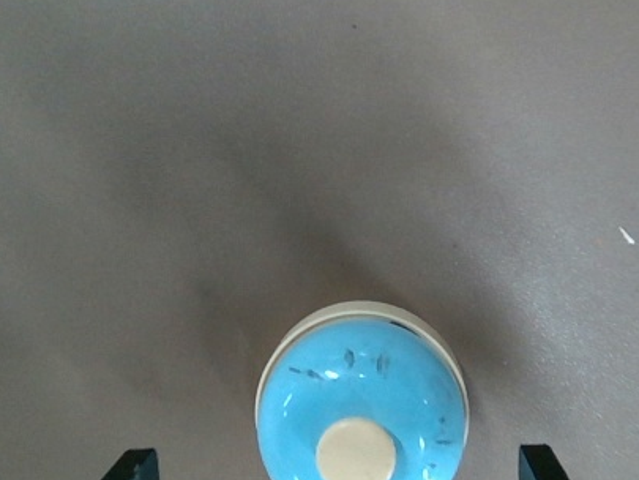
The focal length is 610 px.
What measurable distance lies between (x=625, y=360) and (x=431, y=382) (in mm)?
68

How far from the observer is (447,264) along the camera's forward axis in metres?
0.185

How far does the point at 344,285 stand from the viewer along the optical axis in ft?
0.622

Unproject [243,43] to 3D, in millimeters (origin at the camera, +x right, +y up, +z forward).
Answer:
(-23, 60, 187)

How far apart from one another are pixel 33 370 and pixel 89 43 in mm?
105

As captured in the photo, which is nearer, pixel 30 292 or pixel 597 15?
pixel 597 15

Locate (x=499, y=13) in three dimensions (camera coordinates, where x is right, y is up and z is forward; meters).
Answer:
(0.054, 0.068, 0.177)

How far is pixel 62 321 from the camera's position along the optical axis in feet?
0.663

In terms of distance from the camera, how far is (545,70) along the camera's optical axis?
6.94 inches

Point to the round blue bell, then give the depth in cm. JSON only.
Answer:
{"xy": [363, 417], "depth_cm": 15.3}

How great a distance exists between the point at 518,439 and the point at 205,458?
3.91 inches

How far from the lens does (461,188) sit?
18.2 cm

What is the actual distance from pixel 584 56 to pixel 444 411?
0.111m

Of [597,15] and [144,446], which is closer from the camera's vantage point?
[597,15]

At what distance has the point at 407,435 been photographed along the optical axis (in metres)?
0.153

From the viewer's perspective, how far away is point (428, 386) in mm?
158

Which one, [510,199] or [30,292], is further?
[30,292]

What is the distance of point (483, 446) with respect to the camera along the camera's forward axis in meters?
0.188
